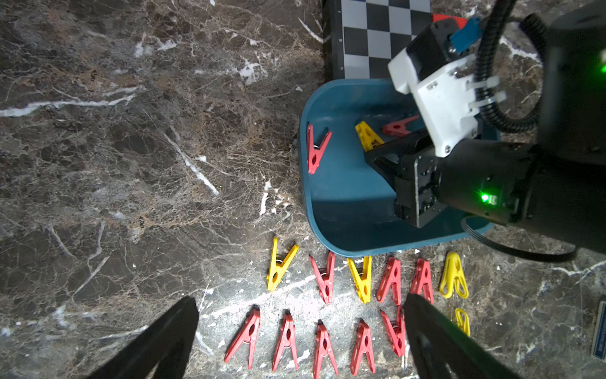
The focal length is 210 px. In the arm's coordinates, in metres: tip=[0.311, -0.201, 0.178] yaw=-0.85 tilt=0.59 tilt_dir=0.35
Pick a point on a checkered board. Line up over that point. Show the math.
Checkered board: at (375, 28)
Going straight down, the gripper lands at: (265, 240)
Error right in the image ≈ 0.130 m
Error up in the image ≈ 0.244 m
Image right, in the arm's axes = (cos(yaw), sin(yaw)) = (cos(-0.85), sin(-0.85)) = (0.660, -0.751)
Image up, in the arm's axes = (-sin(yaw), cos(yaw)) = (0.751, 0.660)
Move = error right * image right + error up * image up = 0.130 * (0.660, -0.751) + 0.244 * (0.751, 0.660) = (0.269, 0.063) m
New position = tip + move = (0.311, -0.201) + (0.269, 0.063) = (0.580, -0.138) m
Length of the move = sqrt(0.269^2 + 0.063^2) = 0.276 m
Lined up before moving (within 0.02 m)? 0.276 >= 0.02, so no
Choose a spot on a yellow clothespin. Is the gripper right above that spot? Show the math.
Yellow clothespin: at (276, 269)
Going straight down, the gripper lands at: (265, 240)
Error right in the image ≈ 0.012 m
Error up in the image ≈ -0.029 m
Image right, in the arm's axes = (cos(yaw), sin(yaw)) = (cos(-0.85), sin(-0.85)) = (0.660, -0.751)
Image up, in the arm's axes = (-sin(yaw), cos(yaw)) = (0.751, 0.660)
Move = error right * image right + error up * image up = 0.012 * (0.660, -0.751) + (-0.029) * (0.751, 0.660) = (-0.014, -0.028) m
New position = tip + move = (0.311, -0.201) + (-0.014, -0.028) = (0.297, -0.229) m
Length of the move = sqrt((-0.014)^2 + (-0.028)^2) = 0.031 m
Lined up (within 0.02 m)? 0.031 >= 0.02, so no
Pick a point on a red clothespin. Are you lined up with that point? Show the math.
Red clothespin: at (247, 336)
Going straight down, the gripper lands at: (265, 240)
Error right in the image ≈ -0.019 m
Error up in the image ≈ -0.095 m
Image right, in the arm's axes = (cos(yaw), sin(yaw)) = (cos(-0.85), sin(-0.85)) = (0.660, -0.751)
Image up, in the arm's axes = (-sin(yaw), cos(yaw)) = (0.751, 0.660)
Move = error right * image right + error up * image up = -0.019 * (0.660, -0.751) + (-0.095) * (0.751, 0.660) = (-0.084, -0.048) m
New position = tip + move = (0.311, -0.201) + (-0.084, -0.048) = (0.227, -0.249) m
Length of the move = sqrt((-0.084)^2 + (-0.048)^2) = 0.097 m
Lined up (within 0.02 m)? 0.097 >= 0.02, so no
